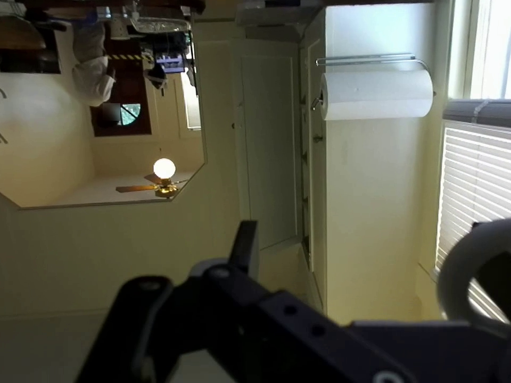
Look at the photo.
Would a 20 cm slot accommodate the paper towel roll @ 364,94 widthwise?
yes

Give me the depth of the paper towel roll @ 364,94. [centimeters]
The paper towel roll @ 364,94 sits about 106.2 cm away.

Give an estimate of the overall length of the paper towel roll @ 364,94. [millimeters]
I'd put the paper towel roll @ 364,94 at 305 mm.

